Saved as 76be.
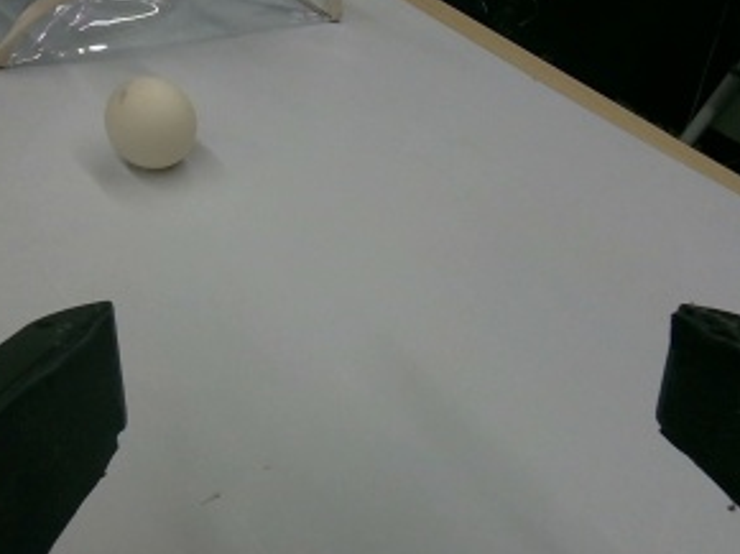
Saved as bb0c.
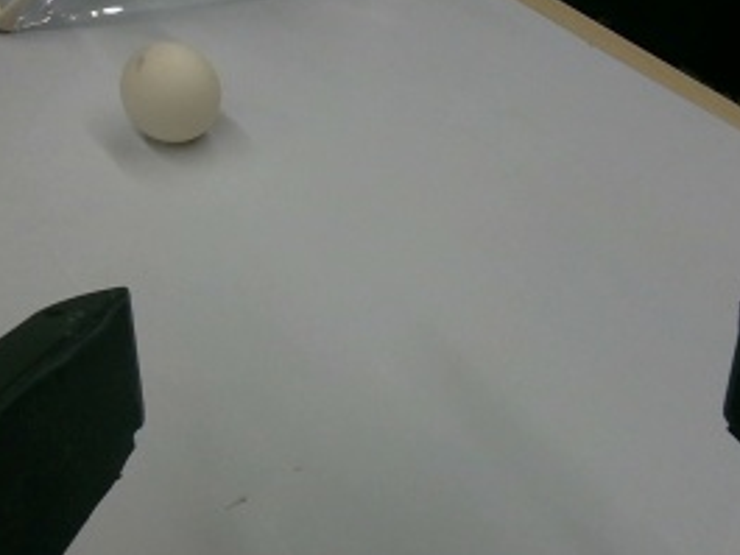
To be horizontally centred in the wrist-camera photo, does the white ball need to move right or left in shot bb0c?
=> right
